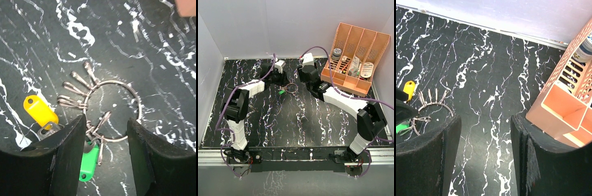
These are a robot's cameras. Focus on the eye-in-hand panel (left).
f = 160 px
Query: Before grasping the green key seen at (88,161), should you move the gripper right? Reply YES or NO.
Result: NO.
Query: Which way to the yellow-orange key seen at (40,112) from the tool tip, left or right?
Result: Left.
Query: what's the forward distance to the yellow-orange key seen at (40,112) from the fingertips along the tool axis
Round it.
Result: 3 cm.
